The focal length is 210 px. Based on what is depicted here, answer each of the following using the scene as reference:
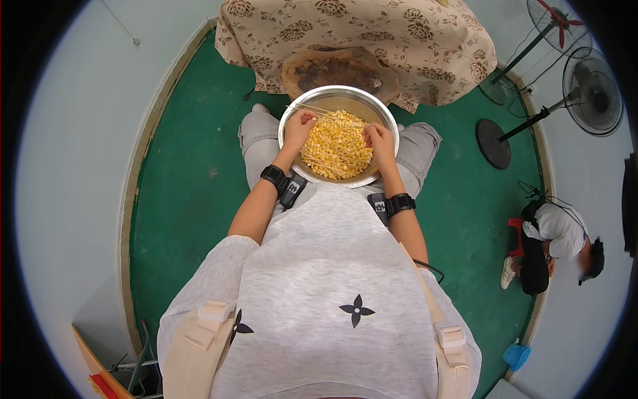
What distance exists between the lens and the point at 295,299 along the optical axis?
0.195 metres

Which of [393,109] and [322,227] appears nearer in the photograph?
[322,227]

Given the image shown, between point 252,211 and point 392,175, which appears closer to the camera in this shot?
point 252,211

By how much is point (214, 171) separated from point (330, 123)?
31.46 inches

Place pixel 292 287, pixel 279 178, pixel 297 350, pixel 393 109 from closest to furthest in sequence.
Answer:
pixel 297 350 → pixel 292 287 → pixel 279 178 → pixel 393 109

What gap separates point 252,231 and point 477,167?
1.413 metres

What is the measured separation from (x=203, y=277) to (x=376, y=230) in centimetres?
29.5

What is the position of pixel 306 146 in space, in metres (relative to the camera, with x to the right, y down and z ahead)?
(-0.062, -0.162, 0.552)

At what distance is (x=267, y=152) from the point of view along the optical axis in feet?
1.642

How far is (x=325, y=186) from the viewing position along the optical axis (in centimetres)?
38.0

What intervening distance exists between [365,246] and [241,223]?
218mm

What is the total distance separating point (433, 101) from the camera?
2.833ft

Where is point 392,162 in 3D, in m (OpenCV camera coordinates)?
(0.137, -0.091, 0.419)

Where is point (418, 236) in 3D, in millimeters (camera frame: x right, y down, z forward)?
(177, 62, 375)

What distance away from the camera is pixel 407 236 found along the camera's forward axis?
1.219 ft

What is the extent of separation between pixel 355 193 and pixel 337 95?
320 mm

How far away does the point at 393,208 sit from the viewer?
40.7cm

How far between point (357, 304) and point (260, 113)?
646 millimetres

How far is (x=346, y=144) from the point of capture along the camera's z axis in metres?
0.545

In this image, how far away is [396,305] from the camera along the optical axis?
0.623ft

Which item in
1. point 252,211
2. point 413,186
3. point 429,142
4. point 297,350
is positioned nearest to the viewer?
point 297,350

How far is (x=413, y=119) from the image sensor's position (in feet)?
3.784

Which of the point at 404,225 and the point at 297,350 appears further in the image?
the point at 404,225
